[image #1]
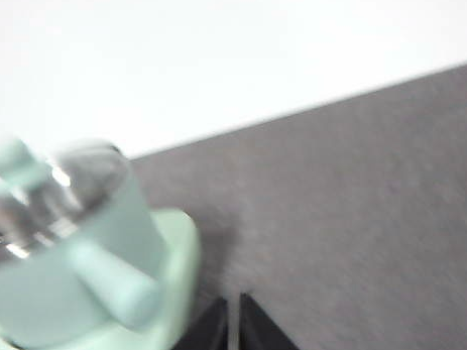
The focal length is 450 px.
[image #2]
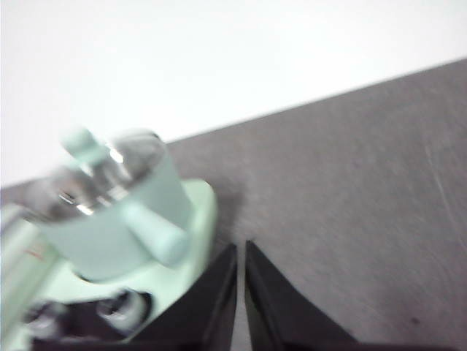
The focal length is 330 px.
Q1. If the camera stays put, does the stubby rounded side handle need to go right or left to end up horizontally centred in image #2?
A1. right

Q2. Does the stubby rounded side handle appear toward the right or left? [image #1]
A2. left

